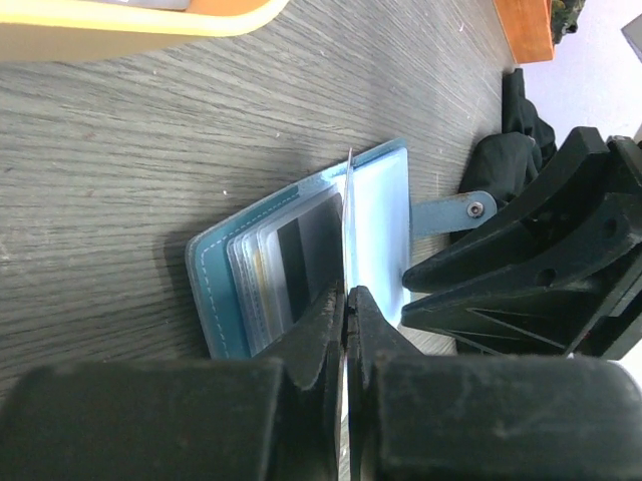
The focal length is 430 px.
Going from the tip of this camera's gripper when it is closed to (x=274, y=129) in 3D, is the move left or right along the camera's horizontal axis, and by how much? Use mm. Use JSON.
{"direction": "left", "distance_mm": 24}

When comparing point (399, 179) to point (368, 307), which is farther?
point (399, 179)

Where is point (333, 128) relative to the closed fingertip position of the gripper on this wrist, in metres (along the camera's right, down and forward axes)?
(-0.002, -0.066, 0.034)

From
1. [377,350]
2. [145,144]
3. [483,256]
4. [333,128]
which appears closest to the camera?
[377,350]

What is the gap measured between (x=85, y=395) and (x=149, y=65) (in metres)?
0.10

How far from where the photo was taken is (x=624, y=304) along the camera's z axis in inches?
6.42

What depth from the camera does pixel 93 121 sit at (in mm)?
98

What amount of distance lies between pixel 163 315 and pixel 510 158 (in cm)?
35.9

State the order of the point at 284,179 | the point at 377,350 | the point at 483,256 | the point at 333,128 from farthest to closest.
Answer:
the point at 483,256
the point at 333,128
the point at 284,179
the point at 377,350

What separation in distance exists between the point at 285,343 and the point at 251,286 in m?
0.04

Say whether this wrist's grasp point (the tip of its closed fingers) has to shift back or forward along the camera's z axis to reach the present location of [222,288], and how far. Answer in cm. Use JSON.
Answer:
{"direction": "back", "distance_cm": 2.9}

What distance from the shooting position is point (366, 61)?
20.5 cm

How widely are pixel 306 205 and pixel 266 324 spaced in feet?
0.14

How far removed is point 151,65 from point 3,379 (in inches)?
2.98

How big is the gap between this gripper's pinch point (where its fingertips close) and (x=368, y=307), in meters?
0.03

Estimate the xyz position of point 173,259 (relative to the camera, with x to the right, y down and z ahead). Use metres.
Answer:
(-0.039, 0.005, 0.118)

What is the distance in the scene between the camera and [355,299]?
0.409 feet

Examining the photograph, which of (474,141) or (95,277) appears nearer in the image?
(95,277)

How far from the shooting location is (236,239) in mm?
121

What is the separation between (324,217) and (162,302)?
0.222 feet

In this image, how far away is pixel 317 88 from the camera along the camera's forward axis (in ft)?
0.56

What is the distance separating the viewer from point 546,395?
0.03 meters

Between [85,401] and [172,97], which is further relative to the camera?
[172,97]

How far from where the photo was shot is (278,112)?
15.2 centimetres

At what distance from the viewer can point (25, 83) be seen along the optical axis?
87 millimetres

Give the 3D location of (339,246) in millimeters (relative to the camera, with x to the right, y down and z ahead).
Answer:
(8, 2, 172)

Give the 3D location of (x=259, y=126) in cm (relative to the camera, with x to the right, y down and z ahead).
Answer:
(-2.0, -3.7, 14.4)
